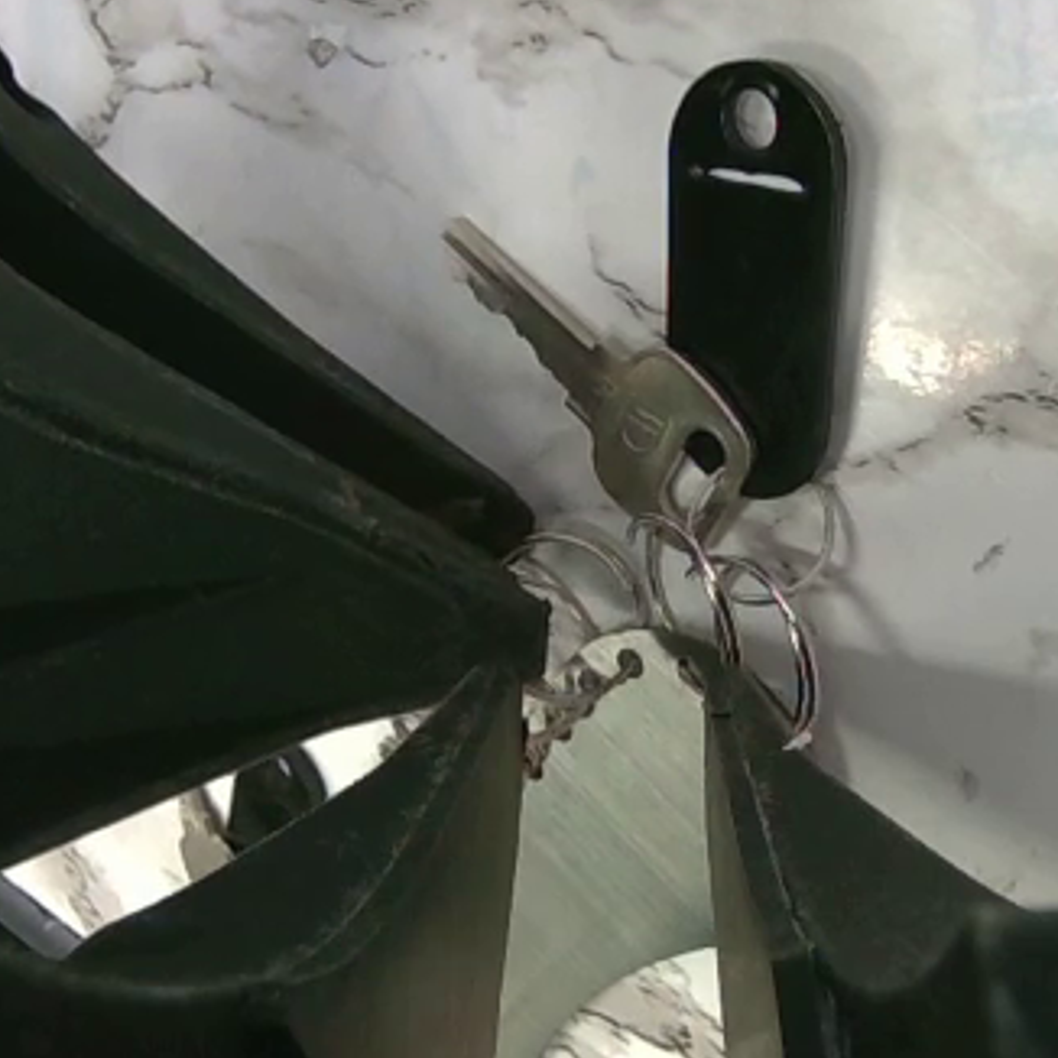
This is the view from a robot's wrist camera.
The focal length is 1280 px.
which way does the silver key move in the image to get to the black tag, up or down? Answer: Up
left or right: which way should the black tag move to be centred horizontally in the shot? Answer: Left
